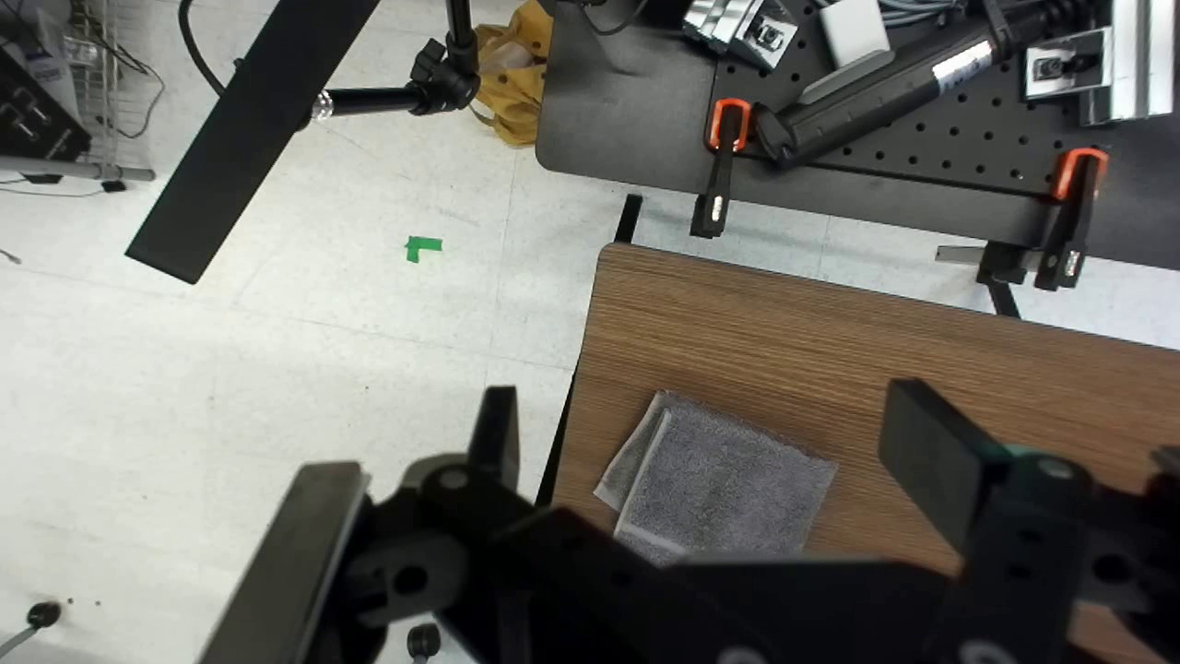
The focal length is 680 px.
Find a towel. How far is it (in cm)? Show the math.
Pixel: (733, 480)
Edges: (615, 455), (806, 538)
Apparent span = √((806 − 615)² + (538 − 455)²) = 208 px
Real span ≈ 19.0 cm
Depth = focal length × real span / apparent span = 680 × 19.0 / 208 = 62.1 cm
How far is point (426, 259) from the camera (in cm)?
148.6
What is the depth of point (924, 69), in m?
0.502
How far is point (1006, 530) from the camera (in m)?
0.091
